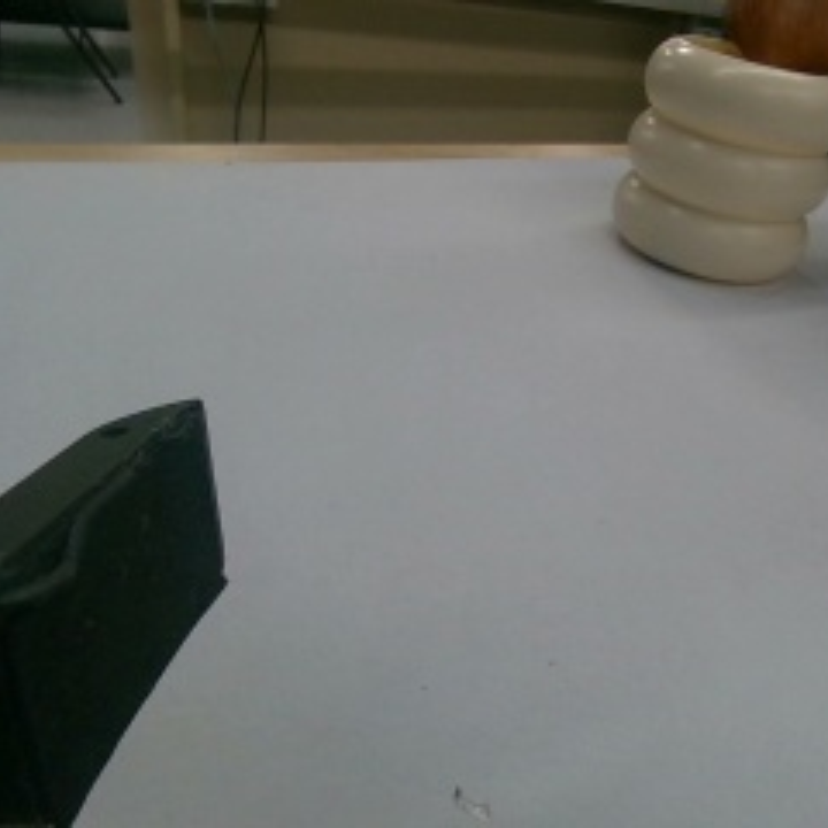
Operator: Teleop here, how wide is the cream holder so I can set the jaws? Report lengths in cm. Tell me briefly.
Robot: Somewhere near 10.0 centimeters.
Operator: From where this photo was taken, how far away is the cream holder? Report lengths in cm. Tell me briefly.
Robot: 33.4 centimeters or so.
